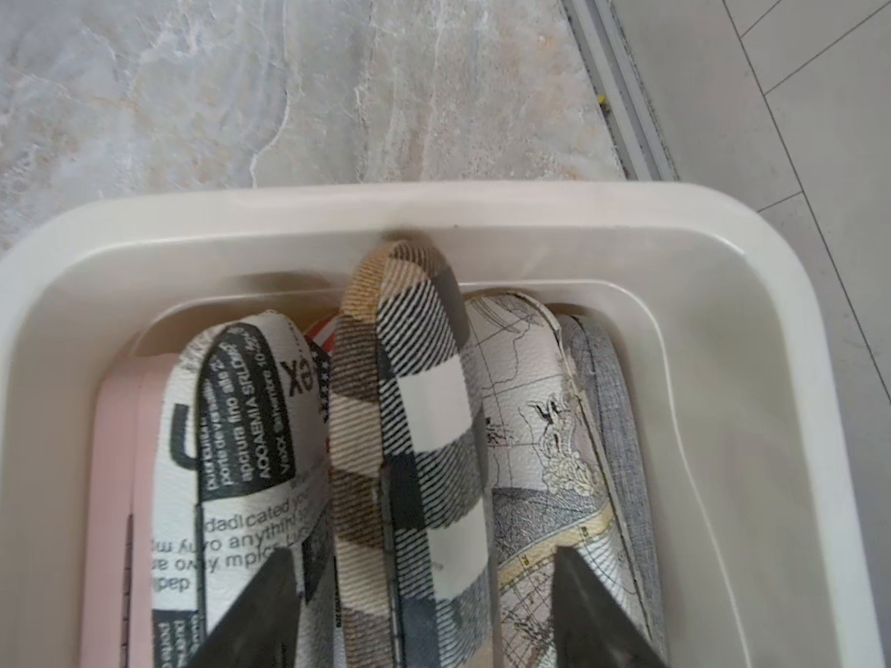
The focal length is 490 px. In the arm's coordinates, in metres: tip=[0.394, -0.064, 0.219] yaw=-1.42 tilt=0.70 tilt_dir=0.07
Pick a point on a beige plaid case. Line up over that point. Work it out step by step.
Beige plaid case: at (404, 396)
Where the gripper would land: (417, 562)
Error right in the image ≈ -0.003 m
Error up in the image ≈ 0.031 m
Image right, in the arm's axes = (cos(yaw), sin(yaw)) = (cos(-1.42), sin(-1.42)) = (0.150, -0.989)
Image up, in the arm's axes = (-sin(yaw), cos(yaw)) = (0.989, 0.150)
Move = error right × image right + error up × image up = -0.003 × (0.150, -0.989) + 0.031 × (0.989, 0.150) = (0.030, 0.008) m
New position = tip + move = (0.394, -0.064) + (0.030, 0.008) = (0.424, -0.056) m
Distance to move = √(0.030² + 0.008²) = 0.031 m
Lined up before moving (within 0.02 m)? 0.031 ≥ 0.02, so no
